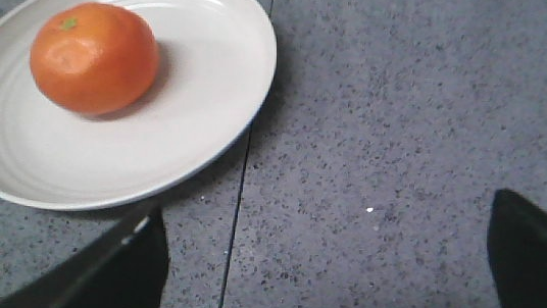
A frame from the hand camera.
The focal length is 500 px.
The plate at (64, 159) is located 0.242 meters from the end effector's fingertips.
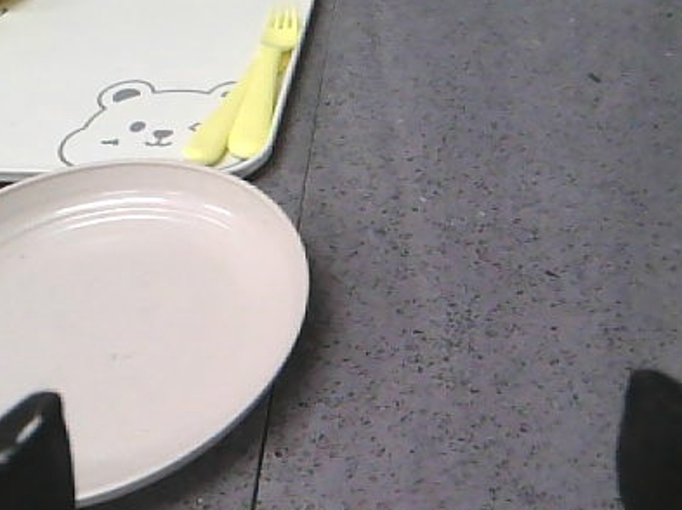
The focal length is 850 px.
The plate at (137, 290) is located 0.308 meters from the end effector's fingertips.
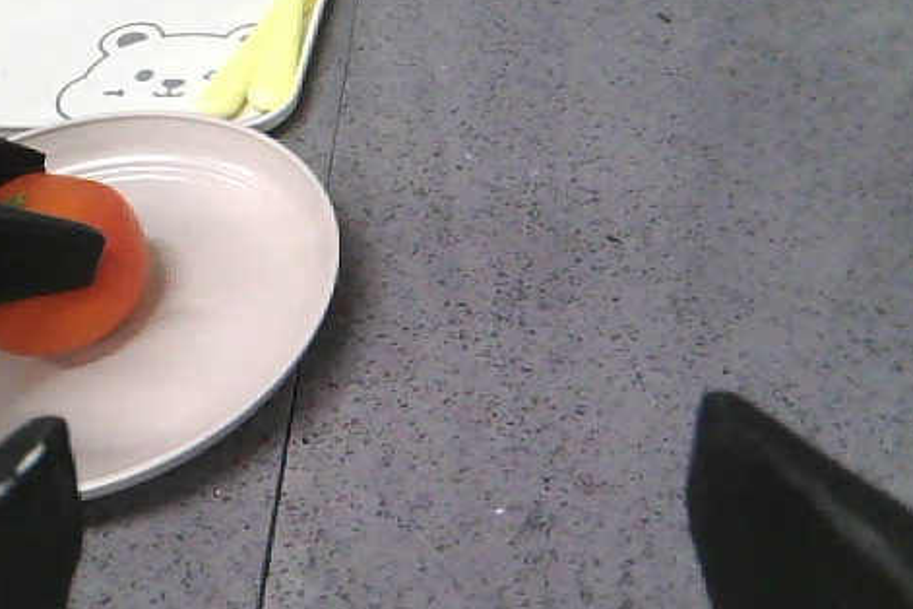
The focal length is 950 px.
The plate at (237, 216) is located 0.307 meters from the end effector's fingertips.
